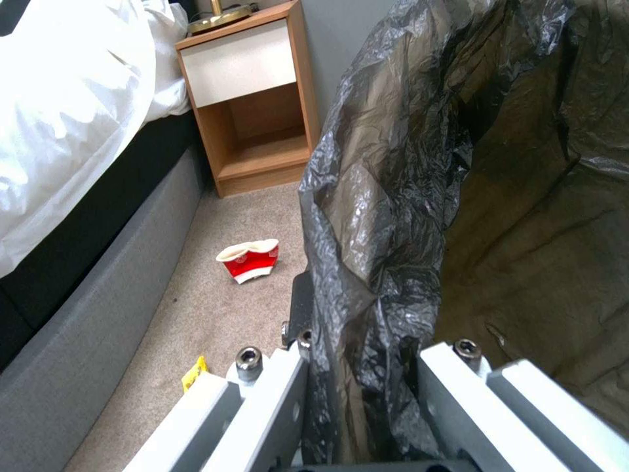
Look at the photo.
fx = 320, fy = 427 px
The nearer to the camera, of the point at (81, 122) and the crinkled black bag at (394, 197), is the crinkled black bag at (394, 197).
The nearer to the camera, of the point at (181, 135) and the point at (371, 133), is the point at (371, 133).
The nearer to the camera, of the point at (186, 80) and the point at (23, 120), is the point at (23, 120).
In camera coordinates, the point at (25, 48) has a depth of 0.607 m.
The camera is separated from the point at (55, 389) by 0.559 m.
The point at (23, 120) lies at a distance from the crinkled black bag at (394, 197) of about 0.685 m.
